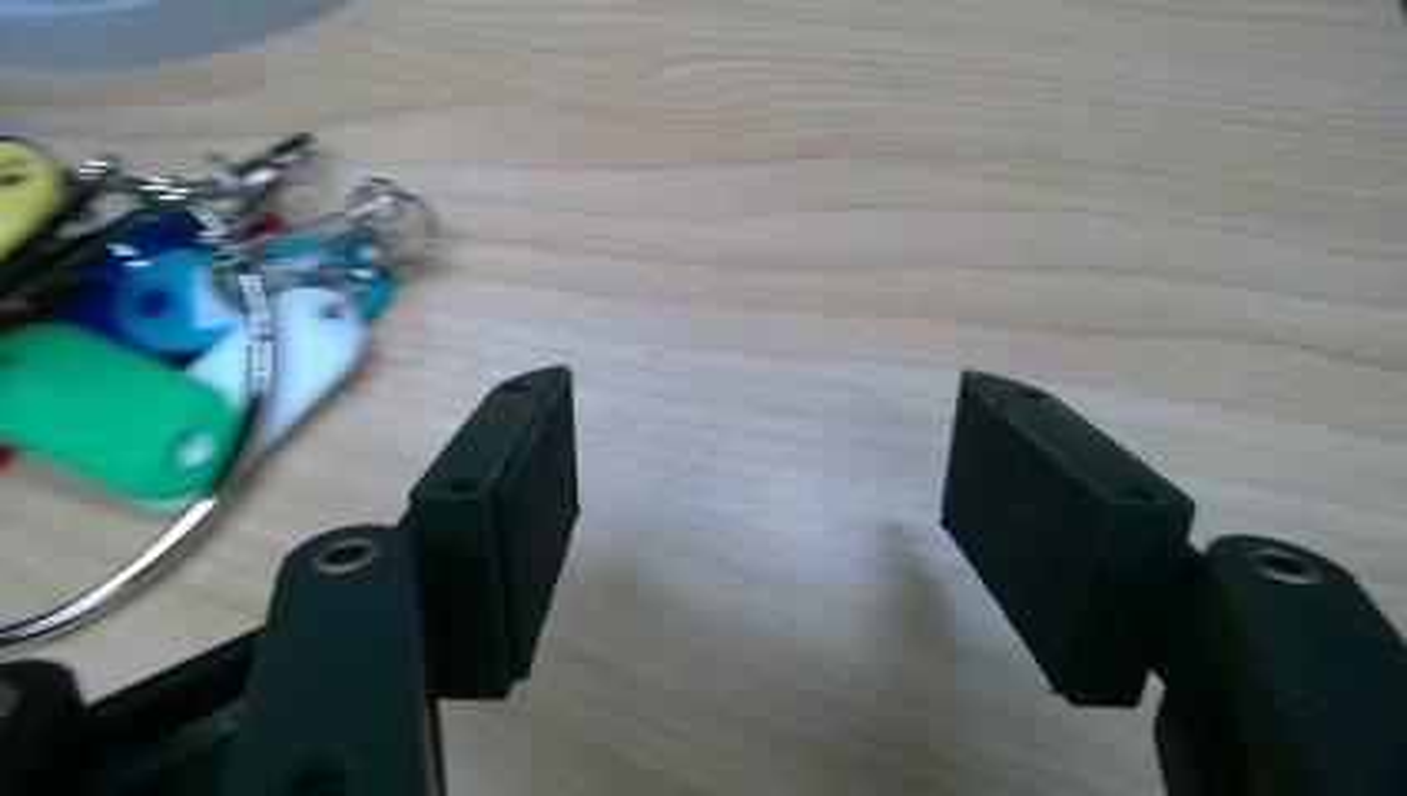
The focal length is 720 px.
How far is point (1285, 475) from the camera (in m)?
0.120
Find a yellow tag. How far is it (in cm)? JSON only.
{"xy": [38, 203], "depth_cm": 12.8}
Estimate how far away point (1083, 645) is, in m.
0.070
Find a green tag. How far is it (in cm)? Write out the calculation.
Location: (104, 409)
Edge pixels: (81, 474), (133, 351)
Apparent span = sqrt((133 - 81)^2 + (474 - 351)^2) = 134 px
Physical span: about 2.2 cm
Distance from the camera = focal length * physical span / apparent span = 720 * 2.2 / 134 = 11.8 cm
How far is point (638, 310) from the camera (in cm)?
14.2
